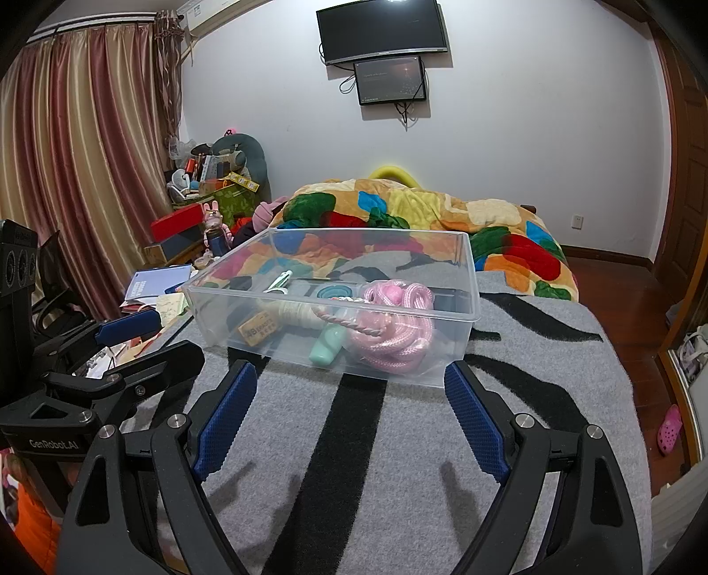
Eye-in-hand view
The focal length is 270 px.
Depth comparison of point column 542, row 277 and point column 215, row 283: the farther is point column 542, row 277.
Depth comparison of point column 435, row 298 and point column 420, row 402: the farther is point column 435, row 298.
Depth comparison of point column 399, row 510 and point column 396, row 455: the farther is point column 396, row 455.
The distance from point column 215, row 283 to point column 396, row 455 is 24 cm.
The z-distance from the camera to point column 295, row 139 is 163 cm.
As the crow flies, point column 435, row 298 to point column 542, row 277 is 39 cm.
